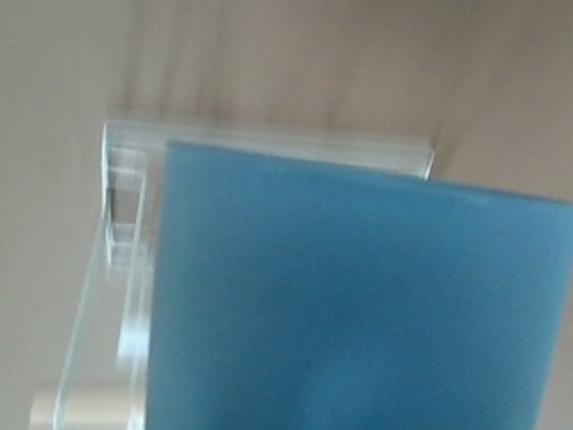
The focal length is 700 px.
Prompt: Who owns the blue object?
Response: I can't tell from the photo.

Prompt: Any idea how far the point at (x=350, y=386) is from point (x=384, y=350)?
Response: 0.7 cm.

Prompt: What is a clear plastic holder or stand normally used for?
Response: It is normally used to hold or display things while keeping them visible.

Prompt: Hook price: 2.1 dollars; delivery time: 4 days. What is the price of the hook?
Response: 2.1 dollars

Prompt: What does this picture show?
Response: A blurry close-up of a flat blue panel in front of a clear, see-through frame, against a plain greyish-brown surface.

